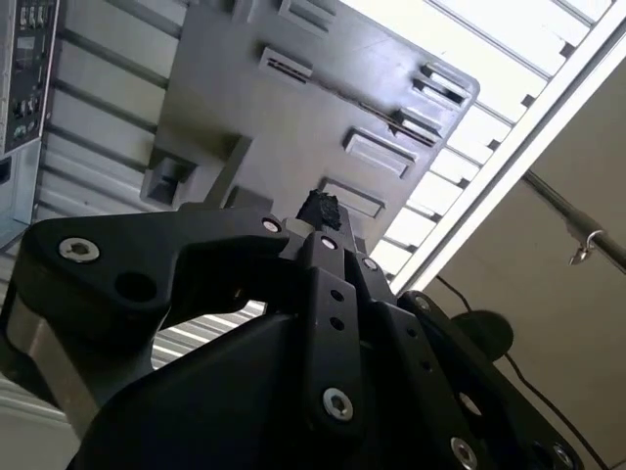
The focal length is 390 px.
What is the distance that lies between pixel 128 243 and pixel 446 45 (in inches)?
11.12

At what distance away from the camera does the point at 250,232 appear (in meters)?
0.100

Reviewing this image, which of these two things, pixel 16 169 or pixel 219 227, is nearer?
pixel 219 227

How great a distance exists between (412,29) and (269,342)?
0.890 ft

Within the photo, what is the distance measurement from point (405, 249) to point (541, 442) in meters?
0.306

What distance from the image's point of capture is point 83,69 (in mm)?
295

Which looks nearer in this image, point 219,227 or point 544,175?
point 219,227

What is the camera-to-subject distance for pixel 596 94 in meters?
1.074

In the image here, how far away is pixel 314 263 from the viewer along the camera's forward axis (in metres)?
0.104

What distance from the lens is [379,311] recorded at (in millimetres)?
98

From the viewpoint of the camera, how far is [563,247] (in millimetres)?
1356

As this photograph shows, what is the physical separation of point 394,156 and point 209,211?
0.239 metres

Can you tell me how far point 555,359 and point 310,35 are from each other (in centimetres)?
189.3

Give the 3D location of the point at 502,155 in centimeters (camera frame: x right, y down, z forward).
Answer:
(16.1, -6.7, 32.6)

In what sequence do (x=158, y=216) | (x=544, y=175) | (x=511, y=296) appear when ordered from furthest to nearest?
(x=511, y=296)
(x=544, y=175)
(x=158, y=216)

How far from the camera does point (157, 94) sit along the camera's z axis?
305 millimetres

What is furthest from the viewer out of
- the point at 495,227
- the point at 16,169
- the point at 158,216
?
the point at 495,227

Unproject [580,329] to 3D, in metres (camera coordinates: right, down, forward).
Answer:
(1.104, 0.391, 1.574)

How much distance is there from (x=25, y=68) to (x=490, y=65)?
32.9 centimetres

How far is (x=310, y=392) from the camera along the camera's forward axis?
6.3 centimetres

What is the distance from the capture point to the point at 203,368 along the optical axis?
0.066 metres

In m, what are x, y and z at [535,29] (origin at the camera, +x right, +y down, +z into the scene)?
(0.161, -0.147, 0.275)

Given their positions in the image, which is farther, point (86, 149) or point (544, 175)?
point (544, 175)
